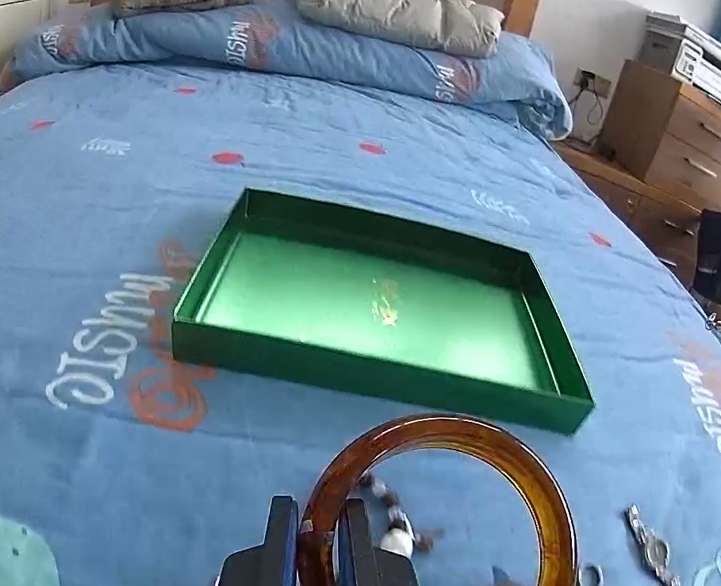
> Quick one: depth of the surface at (x=506, y=223)? In inches, please. Answer in JSON.
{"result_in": 25.8}
> The surface at (x=63, y=97) is it farther from camera than the surface at (x=353, y=173)? Answer in JSON.
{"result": true}
> Is the separation between the surface at (x=440, y=86) and the camera under 89 inches? Answer in JSON.
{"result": true}
